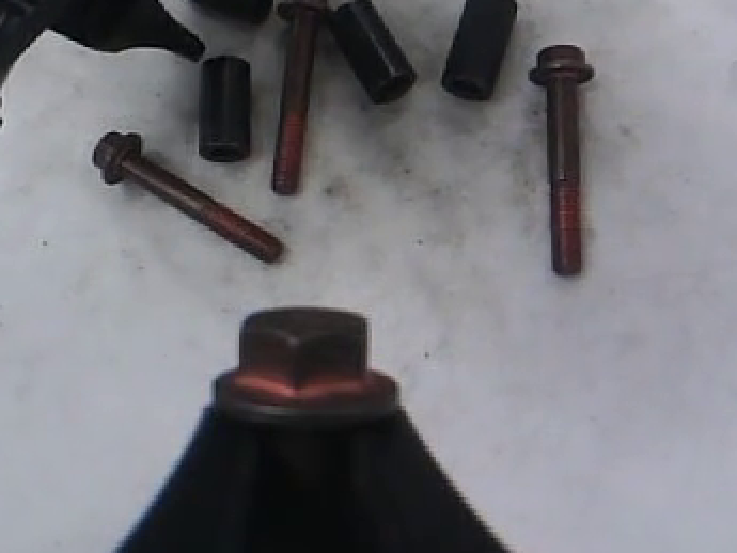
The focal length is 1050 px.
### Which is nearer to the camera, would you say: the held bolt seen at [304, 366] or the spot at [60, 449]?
The held bolt seen at [304, 366]

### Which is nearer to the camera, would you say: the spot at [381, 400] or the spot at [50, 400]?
The spot at [381, 400]

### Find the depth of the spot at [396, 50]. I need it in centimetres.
Approx. 35.1 cm

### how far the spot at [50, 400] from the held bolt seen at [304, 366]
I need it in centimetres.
Approx. 27.0 cm

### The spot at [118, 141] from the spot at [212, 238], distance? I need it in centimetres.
Approx. 4.7 cm

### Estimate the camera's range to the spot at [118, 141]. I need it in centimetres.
Approx. 35.7 cm

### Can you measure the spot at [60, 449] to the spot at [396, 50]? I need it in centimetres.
Approx. 17.5 cm

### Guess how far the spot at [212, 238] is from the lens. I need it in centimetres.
Approx. 35.9 cm

